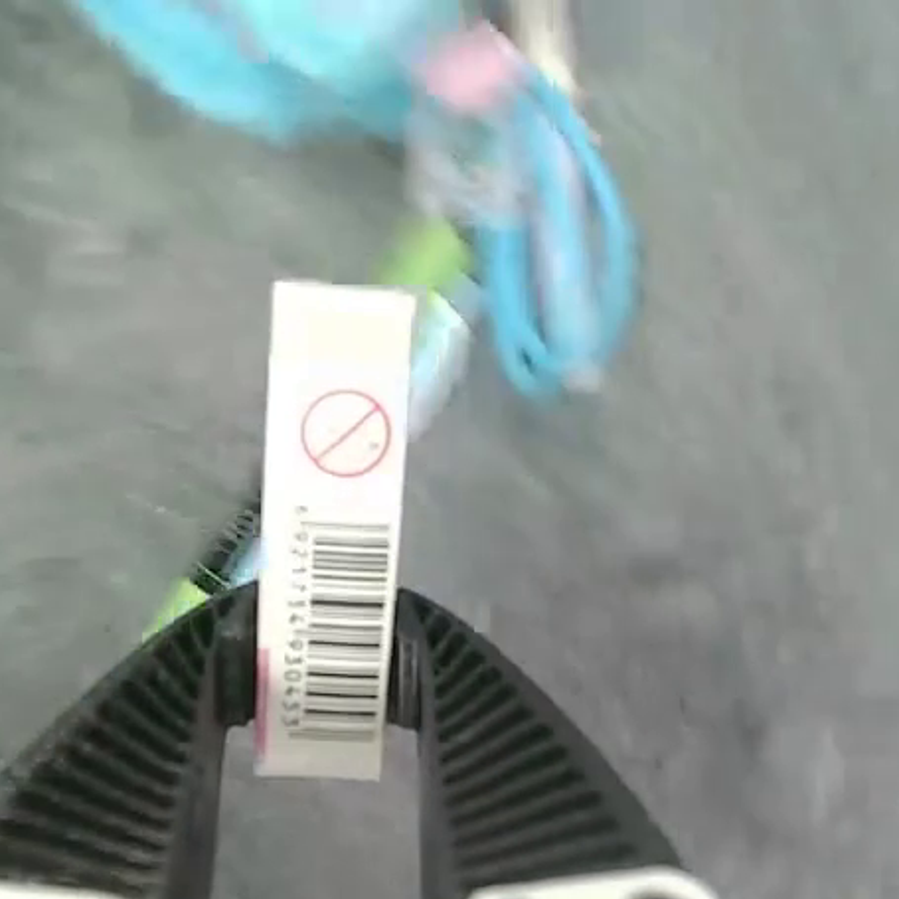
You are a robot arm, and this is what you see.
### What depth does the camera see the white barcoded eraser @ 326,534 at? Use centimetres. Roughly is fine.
approximately 12 cm

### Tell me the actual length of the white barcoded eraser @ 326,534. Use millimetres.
approximately 66 mm

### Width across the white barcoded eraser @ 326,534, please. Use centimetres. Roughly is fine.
approximately 2 cm

